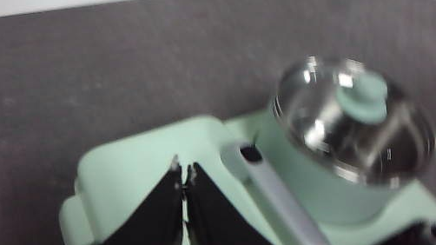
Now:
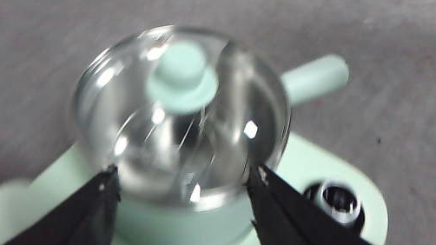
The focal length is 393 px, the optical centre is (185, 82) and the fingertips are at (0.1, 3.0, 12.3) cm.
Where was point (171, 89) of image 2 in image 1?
[355, 102]
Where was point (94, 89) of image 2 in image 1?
[297, 79]
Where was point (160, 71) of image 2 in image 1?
[352, 88]
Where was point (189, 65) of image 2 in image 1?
[376, 91]
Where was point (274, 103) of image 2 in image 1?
[420, 145]
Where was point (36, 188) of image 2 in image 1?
[226, 127]
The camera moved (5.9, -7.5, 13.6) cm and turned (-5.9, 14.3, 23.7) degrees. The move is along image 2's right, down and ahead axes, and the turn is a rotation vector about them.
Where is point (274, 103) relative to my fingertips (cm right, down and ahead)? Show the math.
Match in image 1: (420, 145)
Lens distortion: small
Corrected for the turn = (420, 145) rotated by (5.9, -14.3, -23.7) degrees = (301, 30)
Shift in y = 30 - 103 = -73 px
Pixels from centre = 30 - 82 = -52 px
Depth = (focal length · move down - pixels from centre · move ahead) / shift = (393 · (-7.5) - (-52) · 13.6) / (-73) = (-2947.5 - (-707.2)) / (-73) = -2240.3 / (-73) = 30.7 cm
Right of the camera = (x - centre x) · depth / focal length = (274 - 185) · 30.7 / 393 = 7.0 cm
Down from the camera = (y - centre y) · depth / focal length = (103 - 82) · 30.7 / 393 = 1.6 cm
From the fingertips = (right, down, depth) - fingertips = (7.0, 1.6, 30.7) - (0.1, 3.0, 12.3) = (6.9, -1.4, 18.4) cm
Between the fingers? no
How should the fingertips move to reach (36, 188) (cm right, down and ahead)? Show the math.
Match in image 1: (226, 127)
Lens distortion: small
Corrected for the turn = (226, 127) rotated by (5.9, -14.3, -23.7) degrees = (136, 87)
Shift in y = 87 - 188 = -101 px
Pixels from centre = 87 - 82 = 5 px
Depth = (focal length · move down - pixels from centre · move ahead) / shift = (393 · (-7.5) - 5 · 13.6) / (-101) = (-2947.5 - 68) / (-101) = -3015.5 / (-101) = 29.9 cm
Right of the camera = (x - centre x) · depth / focal length = (36 - 185) · 29.9 / 393 = -11.3 cm
Down from the camera = (y - centre y) · depth / focal length = (188 - 82) · 29.9 / 393 = 8.1 cm
From the fingertips = (right, down, depth) - fingertips = (-11.3, 8.1, 29.9) - (0.1, 3.0, 12.3) = (-11.4, 5.1, 17.6) cm
Between the fingers? no
